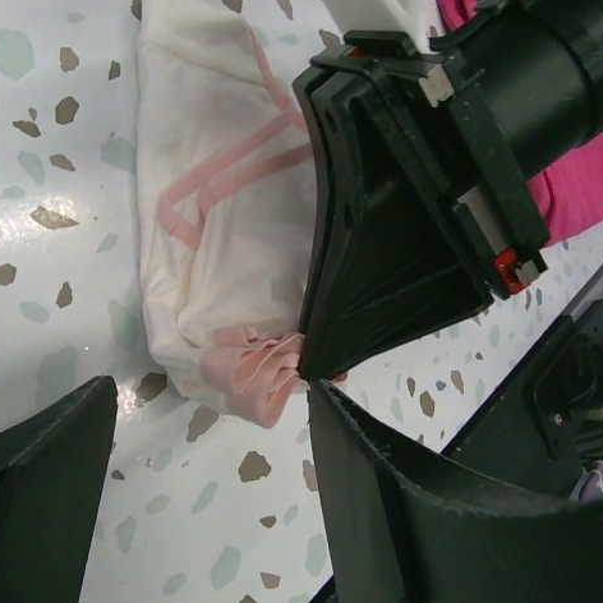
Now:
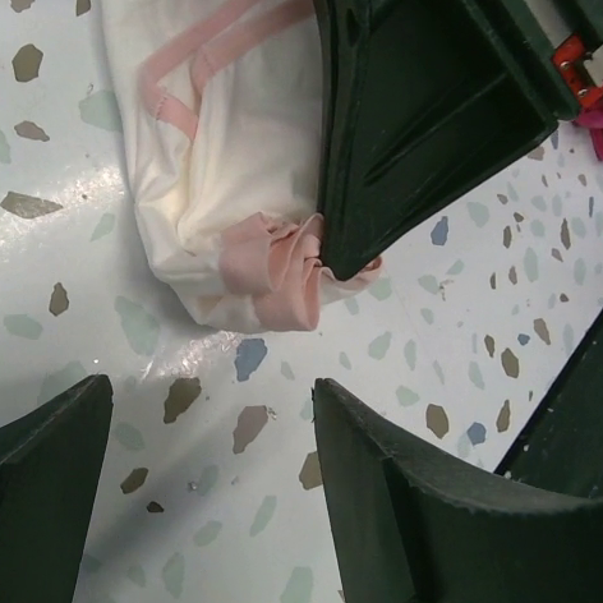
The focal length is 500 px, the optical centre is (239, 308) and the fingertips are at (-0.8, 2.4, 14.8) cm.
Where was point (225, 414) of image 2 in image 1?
[184, 408]
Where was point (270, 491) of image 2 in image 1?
[213, 478]
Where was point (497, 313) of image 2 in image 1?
[420, 360]
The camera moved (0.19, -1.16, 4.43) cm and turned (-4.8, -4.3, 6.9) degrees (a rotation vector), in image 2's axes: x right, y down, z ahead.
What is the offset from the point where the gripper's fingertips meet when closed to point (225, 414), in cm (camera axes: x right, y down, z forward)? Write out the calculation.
Match in image 1: (184, 408)
Lens distortion: small
Corrected for the turn = (184, 408) rotated by (4.8, 4.3, -6.9) degrees = (232, 368)
Shift in y = 368 − 414 = -46 px
Pixels from centre = 368 − 308 = 60 px
Depth = (focal length × move down − pixels from centre × move ahead) / shift = (500 × (-1.16) − 60 × 4.43) / (-46) = (-580 − 265.8) / (-46) = -845.8 / (-46) = 18.4 cm
Right of the camera = (x − centre x) × depth / focal length = (225 − 239) × 18.4 / 500 = -0.5 cm
Down from the camera = (y − centre y) × depth / focal length = (414 − 308) × 18.4 / 500 = 3.9 cm
Offset = (right, down, depth) − fingertips = (-0.5, 3.9, 18.4) − (-0.8, 2.4, 14.8) = (0.3, 1.5, 3.6) cm
Between the fingers? no
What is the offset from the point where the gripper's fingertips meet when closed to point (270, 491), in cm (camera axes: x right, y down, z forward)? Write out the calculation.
Match in image 1: (213, 478)
Lens distortion: small
Corrected for the turn = (213, 478) rotated by (4.8, 4.3, -6.9) degrees = (268, 432)
Shift in y = 432 − 491 = -59 px
Pixels from centre = 432 − 308 = 124 px
Depth = (focal length × move down − pixels from centre × move ahead) / shift = (500 × (-1.16) − 124 × 4.43) / (-59) = (-580 − 549.32) / (-59) = -1129.32 / (-59) = 19.1 cm
Right of the camera = (x − centre x) × depth / focal length = (270 − 239) × 19.1 / 500 = 1.2 cm
Down from the camera = (y − centre y) × depth / focal length = (491 − 308) × 19.1 / 500 = 7.0 cm
Offset = (right, down, depth) − fingertips = (1.2, 7.0, 19.1) − (-0.8, 2.4, 14.8) = (2.0, 4.6, 4.3) cm
Between the fingers? no
